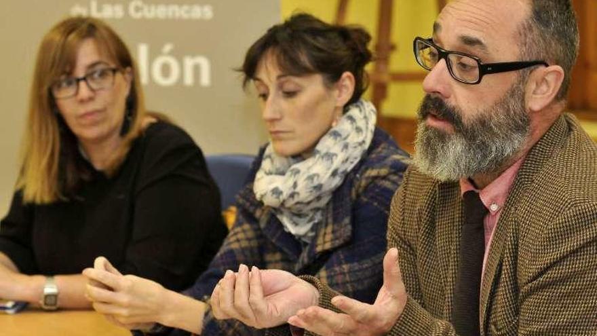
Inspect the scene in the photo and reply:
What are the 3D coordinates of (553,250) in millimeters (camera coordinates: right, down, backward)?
(468, 152, -3114)

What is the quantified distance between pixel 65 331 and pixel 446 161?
1.28 m

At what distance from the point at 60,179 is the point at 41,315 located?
2.94ft

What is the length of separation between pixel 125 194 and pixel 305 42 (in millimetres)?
947

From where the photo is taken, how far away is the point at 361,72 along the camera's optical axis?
16.3 feet

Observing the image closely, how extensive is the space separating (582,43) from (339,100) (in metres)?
7.20

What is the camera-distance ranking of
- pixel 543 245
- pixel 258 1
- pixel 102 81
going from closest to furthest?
pixel 543 245, pixel 102 81, pixel 258 1

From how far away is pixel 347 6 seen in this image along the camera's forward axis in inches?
426

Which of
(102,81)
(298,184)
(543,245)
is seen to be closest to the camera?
(543,245)

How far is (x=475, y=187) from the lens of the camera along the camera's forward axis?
11.9 ft

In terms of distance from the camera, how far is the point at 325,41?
15.7 feet

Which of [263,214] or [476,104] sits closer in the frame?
[476,104]

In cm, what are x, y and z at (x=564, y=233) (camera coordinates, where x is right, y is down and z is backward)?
(49, 12, -311)

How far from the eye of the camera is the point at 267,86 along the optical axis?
483 cm

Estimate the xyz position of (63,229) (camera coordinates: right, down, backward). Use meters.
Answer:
(-0.76, 0.20, -5.46)

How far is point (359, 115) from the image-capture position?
15.5 ft

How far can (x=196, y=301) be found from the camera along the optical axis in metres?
4.44

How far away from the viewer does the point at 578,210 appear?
3103mm

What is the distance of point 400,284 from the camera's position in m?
3.22

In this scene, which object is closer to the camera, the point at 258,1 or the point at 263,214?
the point at 263,214

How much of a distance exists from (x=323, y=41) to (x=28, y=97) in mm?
1776

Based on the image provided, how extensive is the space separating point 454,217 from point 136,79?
2232 millimetres

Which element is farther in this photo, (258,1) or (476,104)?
(258,1)
